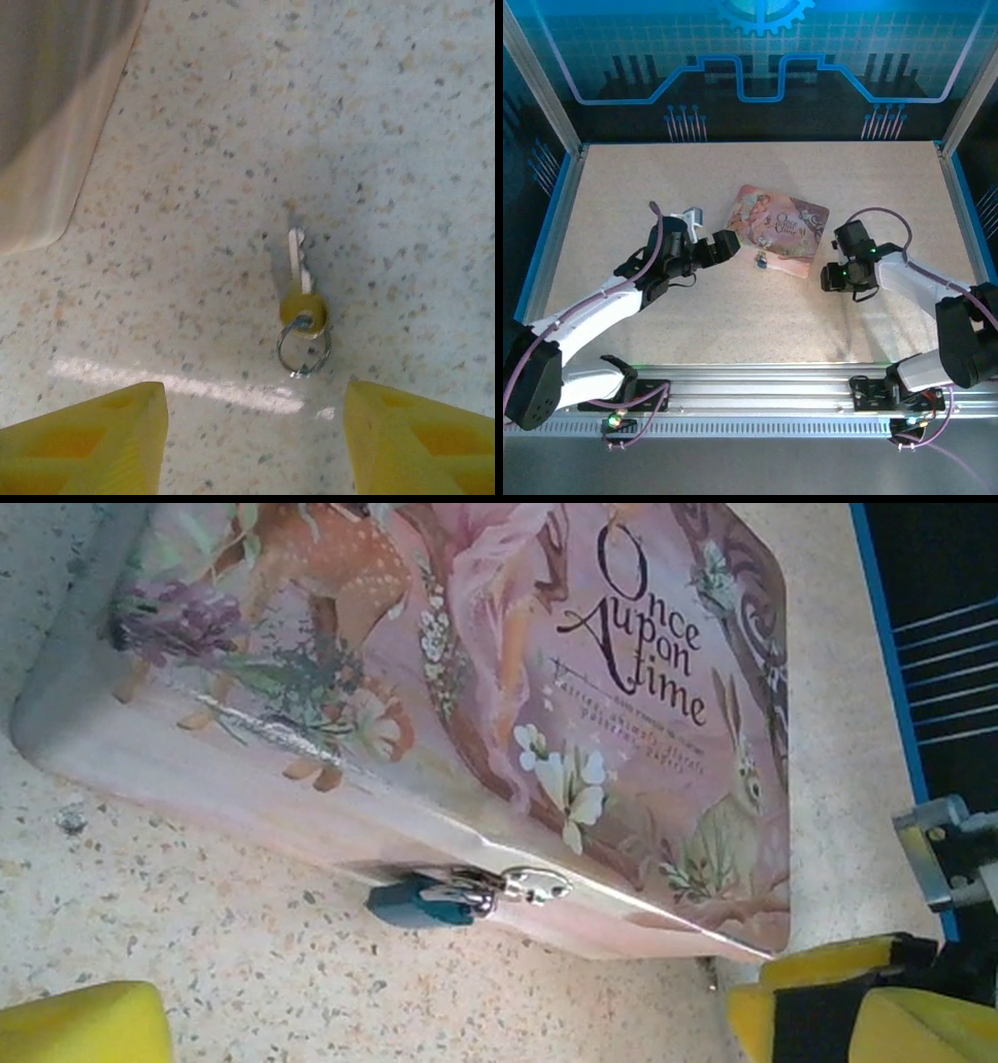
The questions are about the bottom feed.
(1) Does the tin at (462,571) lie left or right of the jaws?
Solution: Left, I think.
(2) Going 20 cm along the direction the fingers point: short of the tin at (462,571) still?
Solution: Nope
